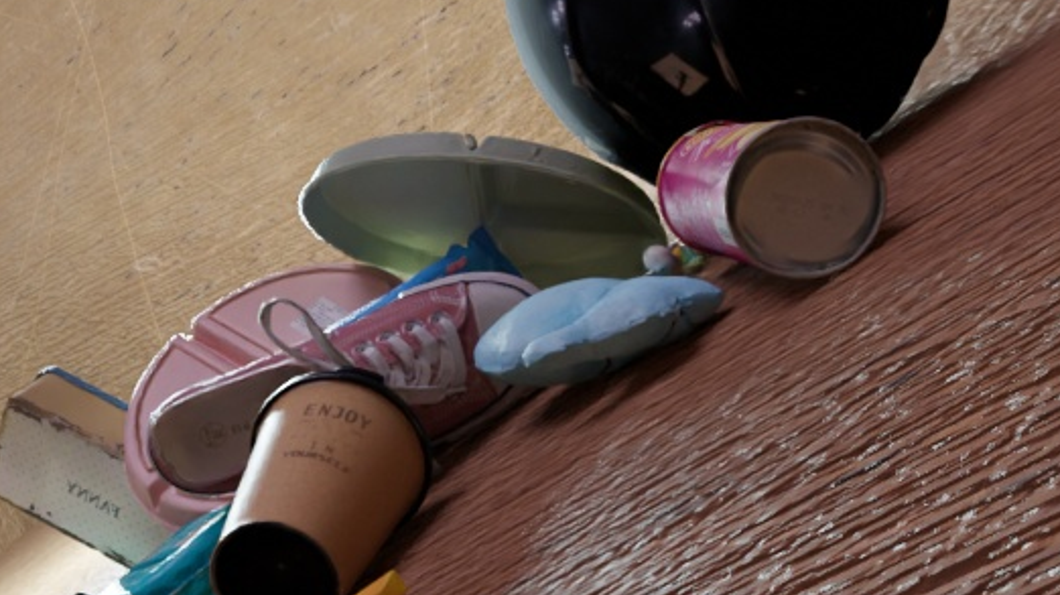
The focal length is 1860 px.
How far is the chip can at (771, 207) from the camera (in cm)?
89.0
